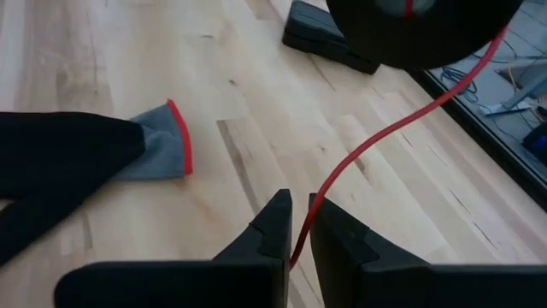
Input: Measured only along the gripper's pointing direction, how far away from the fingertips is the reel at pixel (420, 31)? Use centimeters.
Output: 1.5 centimeters
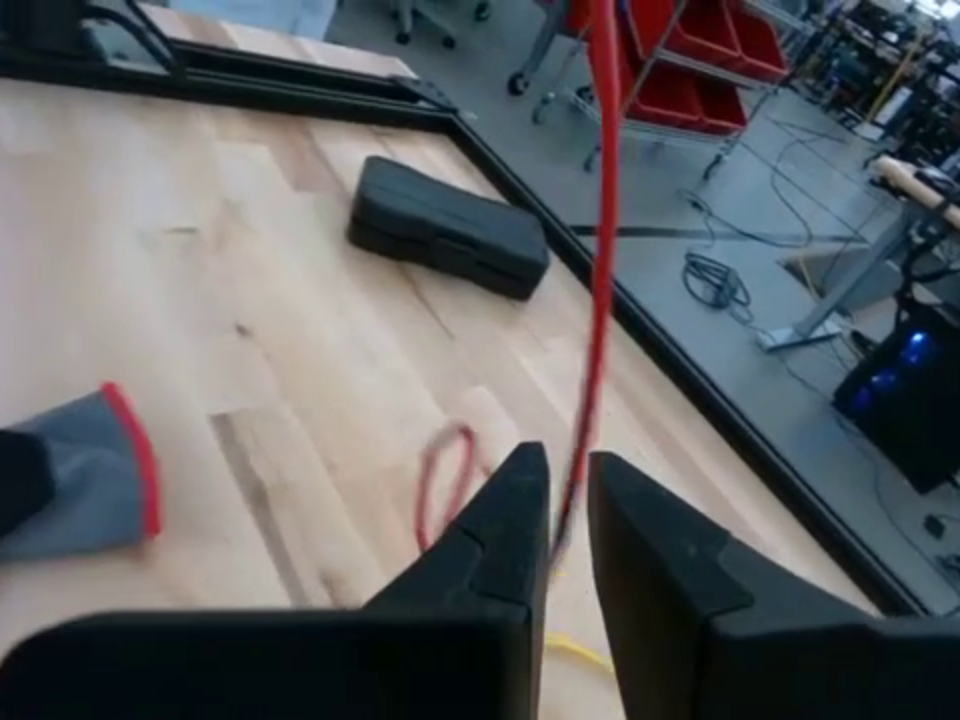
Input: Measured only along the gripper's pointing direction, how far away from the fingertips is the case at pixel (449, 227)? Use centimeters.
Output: 40.1 centimeters
